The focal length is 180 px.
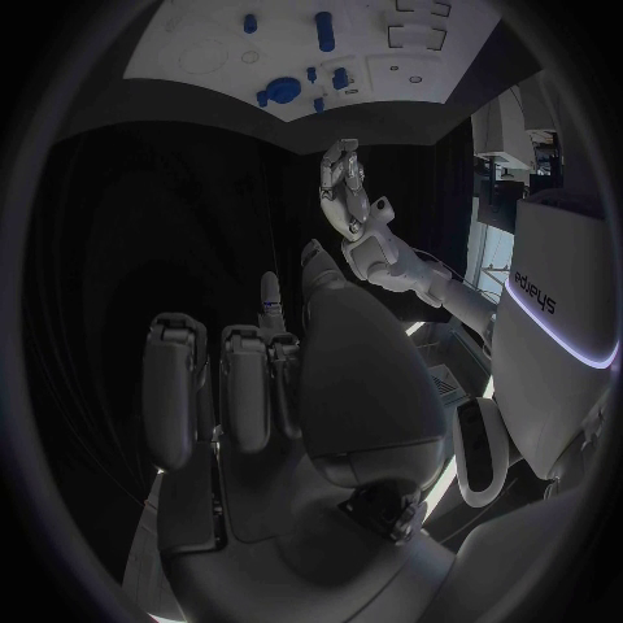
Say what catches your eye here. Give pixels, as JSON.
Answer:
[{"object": "board", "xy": [195, 38]}]

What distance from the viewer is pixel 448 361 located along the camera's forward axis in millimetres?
2383

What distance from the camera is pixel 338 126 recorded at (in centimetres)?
41.8

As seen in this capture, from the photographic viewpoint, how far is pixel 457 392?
6.431 feet

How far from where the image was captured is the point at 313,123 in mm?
392

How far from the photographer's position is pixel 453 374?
2207mm

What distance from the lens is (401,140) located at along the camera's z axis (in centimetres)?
49.1

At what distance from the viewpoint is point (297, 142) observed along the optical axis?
20.69 inches

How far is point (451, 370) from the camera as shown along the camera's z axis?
2269mm
